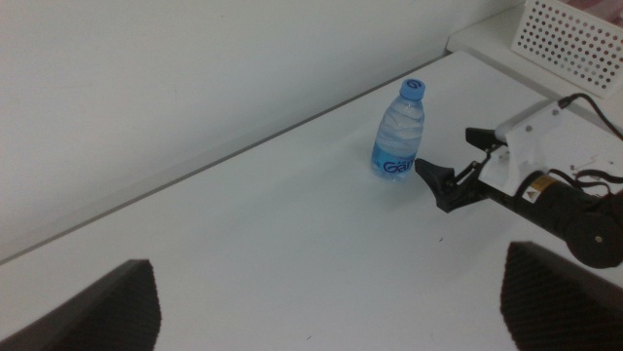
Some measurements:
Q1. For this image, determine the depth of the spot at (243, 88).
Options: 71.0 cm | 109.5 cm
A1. 71.0 cm

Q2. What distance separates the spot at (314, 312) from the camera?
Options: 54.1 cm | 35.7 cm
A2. 54.1 cm

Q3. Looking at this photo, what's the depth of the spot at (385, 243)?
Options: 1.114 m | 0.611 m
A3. 0.611 m

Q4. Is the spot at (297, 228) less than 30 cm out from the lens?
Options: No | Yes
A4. No

